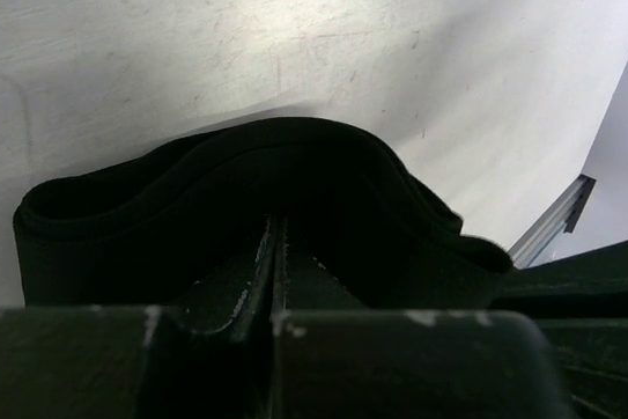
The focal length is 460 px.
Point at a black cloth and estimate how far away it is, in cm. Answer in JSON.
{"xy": [125, 234], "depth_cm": 10.3}
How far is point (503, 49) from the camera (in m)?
0.243
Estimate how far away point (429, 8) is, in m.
0.176
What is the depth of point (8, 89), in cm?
8.7
